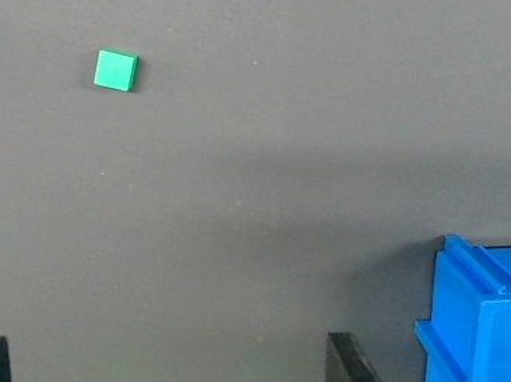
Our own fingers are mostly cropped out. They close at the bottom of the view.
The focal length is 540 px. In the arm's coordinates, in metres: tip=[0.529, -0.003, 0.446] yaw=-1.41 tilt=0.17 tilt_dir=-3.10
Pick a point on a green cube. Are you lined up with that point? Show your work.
Green cube: pixel (117, 66)
Where the gripper would land: (202, 120)
Offset right in the image ≈ -0.087 m
Offset up in the image ≈ 0.063 m
Image right, in the arm's axes = (cos(yaw), sin(yaw)) = (cos(-1.41), sin(-1.41)) = (0.160, -0.987)
Image up, in the arm's axes = (-sin(yaw), cos(yaw)) = (0.987, 0.160)
Move = offset right × image right + offset up × image up = -0.087 × (0.160, -0.987) + 0.063 × (0.987, 0.160) = (0.048, 0.096) m
Target = tip + move = (0.529, -0.003) + (0.048, 0.096) = (0.577, 0.093) m
Length of the move = √(0.048² + 0.096²) = 0.107 m
Lined up (within 0.02 m)? 0.107 ≥ 0.02, so no
